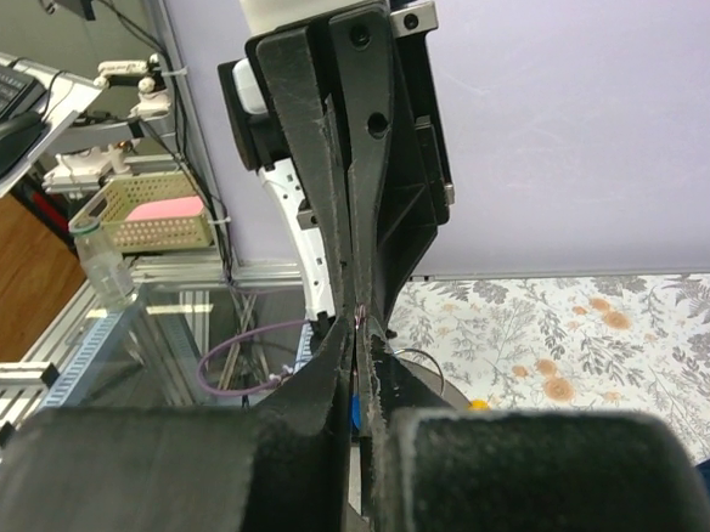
From the lens, the point at 218,361 is about 74.6cm away.
The point at 681,12 is at a depth of 63.9cm.
The z-distance from the camera to the point at 356,86 is 17.5cm.
The point at 277,85 sits 18.1cm from the camera.
The distance from the camera to the point at 587,75 is 69.6cm.
As far as I can tell, the point at 675,185 is 78.7cm from the camera.
From the viewpoint of this photo, the point at 97,215 is 106.4cm away.
A straight line from the point at 675,185 to the point at 218,361 would be 80.7cm long.
